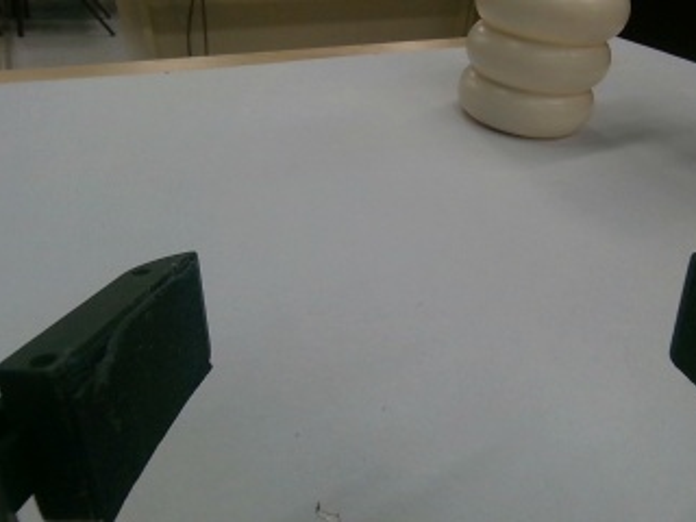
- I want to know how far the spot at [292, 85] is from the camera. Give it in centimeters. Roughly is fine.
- It's roughly 39 cm from the lens.
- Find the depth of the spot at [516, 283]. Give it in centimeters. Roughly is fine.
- Maybe 21 cm.
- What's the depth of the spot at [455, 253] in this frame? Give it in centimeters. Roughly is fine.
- Approximately 23 cm.
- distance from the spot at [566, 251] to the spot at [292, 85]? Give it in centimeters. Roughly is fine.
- I'd say 26 cm.
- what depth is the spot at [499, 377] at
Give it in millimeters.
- Estimated at 171 mm.
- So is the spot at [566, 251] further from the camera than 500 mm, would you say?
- no
